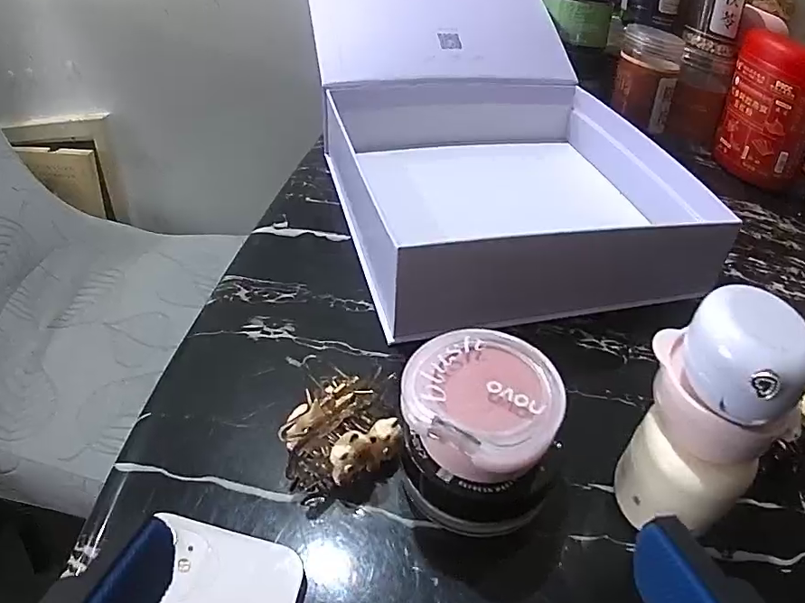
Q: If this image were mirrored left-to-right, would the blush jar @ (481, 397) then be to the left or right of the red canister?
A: Right.
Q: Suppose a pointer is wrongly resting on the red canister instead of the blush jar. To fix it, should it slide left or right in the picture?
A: Left.
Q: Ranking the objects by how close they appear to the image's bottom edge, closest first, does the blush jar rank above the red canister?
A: Yes.
